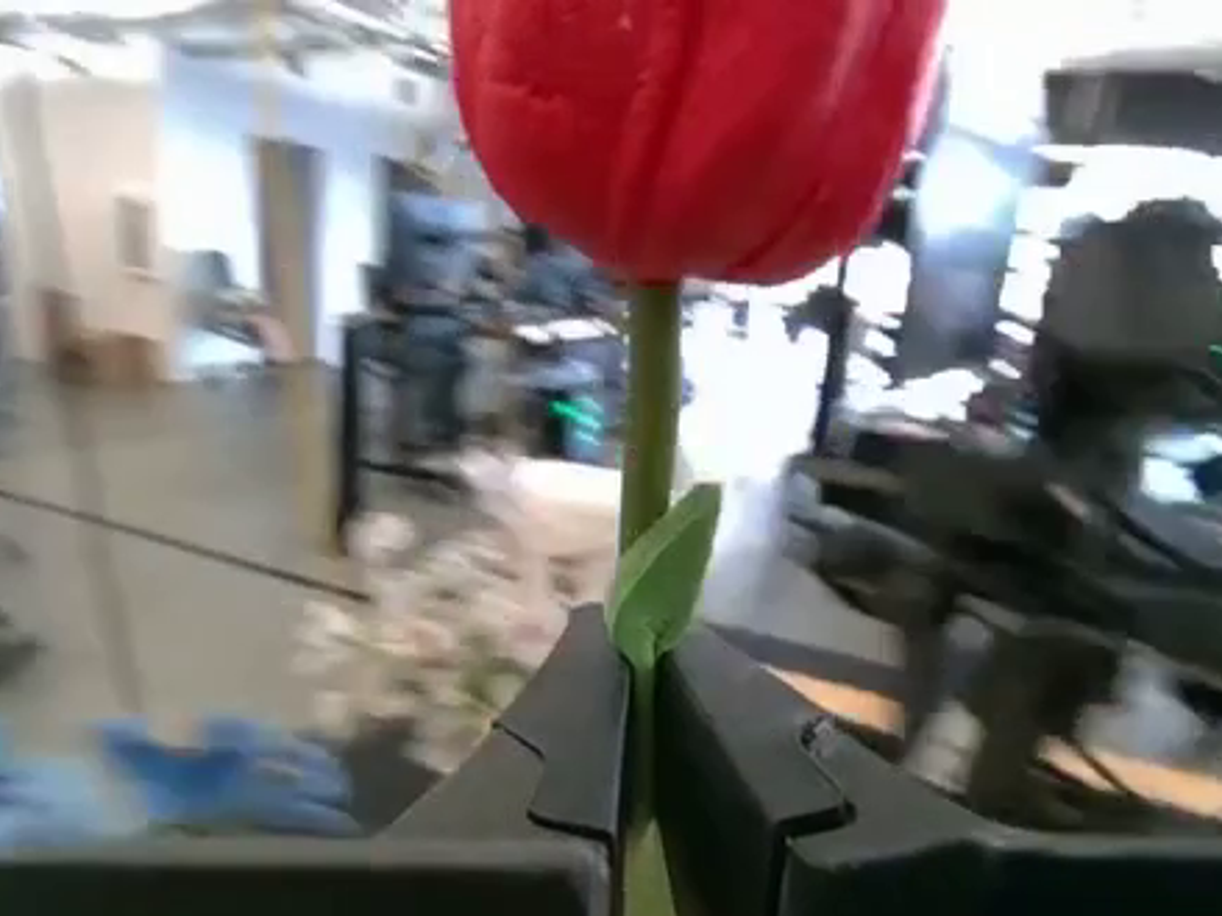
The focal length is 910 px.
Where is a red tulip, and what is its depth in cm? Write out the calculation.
Position in the image: (694, 126)
Edges: (469, 141), (911, 141)
Size in pixels = 911 - 469 = 442 px
Real size ≈ 4.2 cm
Distance = focal length * real size / size in pixels = 910 * 4.2 / 442 = 8.6 cm
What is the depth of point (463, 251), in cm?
473.5
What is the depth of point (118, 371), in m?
4.959
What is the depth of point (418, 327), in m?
4.520
